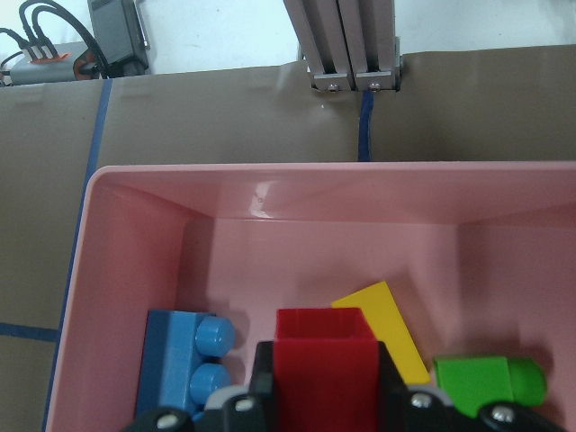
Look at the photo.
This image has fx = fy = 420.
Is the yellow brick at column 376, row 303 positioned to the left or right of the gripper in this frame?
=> right
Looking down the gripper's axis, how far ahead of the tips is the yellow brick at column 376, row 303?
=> ~99 mm
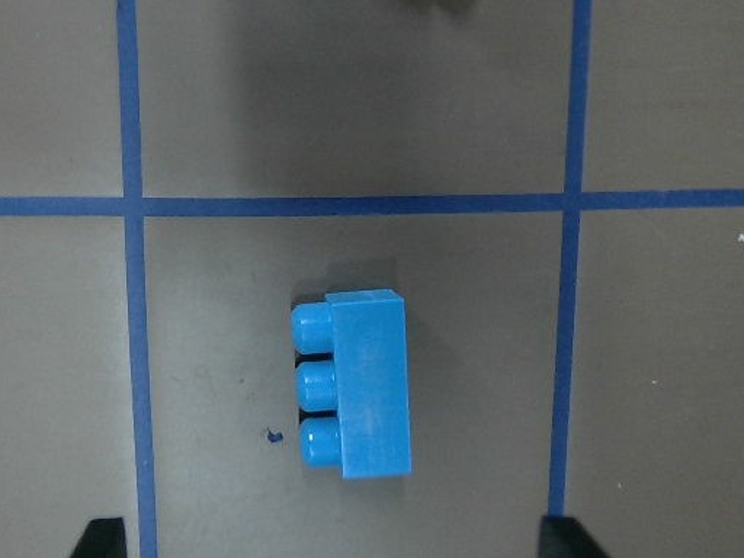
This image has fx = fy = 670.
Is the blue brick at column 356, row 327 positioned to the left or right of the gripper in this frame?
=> right
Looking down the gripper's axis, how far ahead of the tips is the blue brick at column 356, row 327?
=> ~181 mm
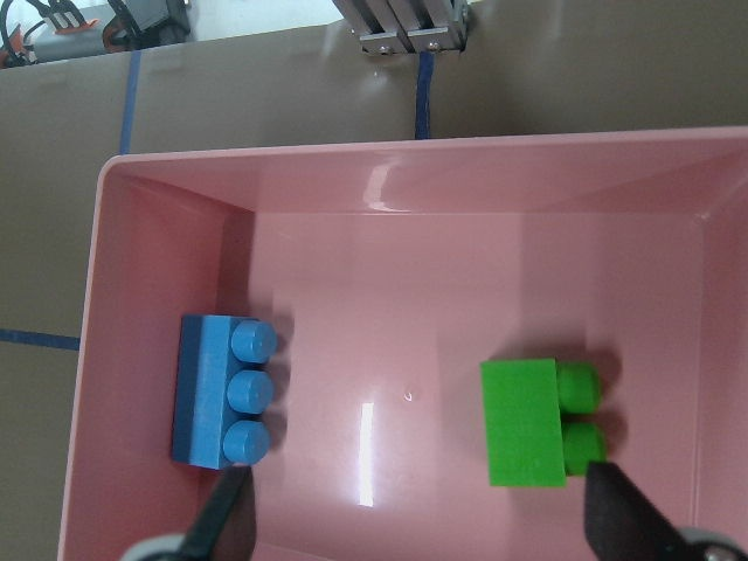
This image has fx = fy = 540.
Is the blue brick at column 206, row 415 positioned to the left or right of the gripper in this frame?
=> left
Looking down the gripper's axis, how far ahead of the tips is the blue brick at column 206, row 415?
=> ~177 mm
